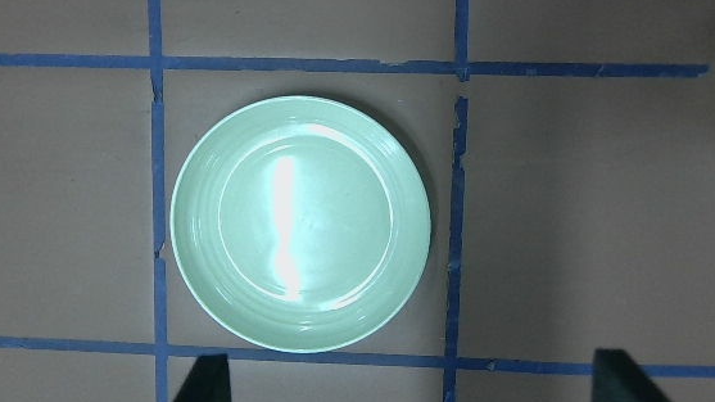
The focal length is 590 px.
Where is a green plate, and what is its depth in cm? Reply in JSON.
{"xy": [299, 222], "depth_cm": 48.3}
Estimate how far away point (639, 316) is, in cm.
48.1
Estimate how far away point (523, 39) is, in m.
0.458
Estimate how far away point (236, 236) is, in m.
0.487
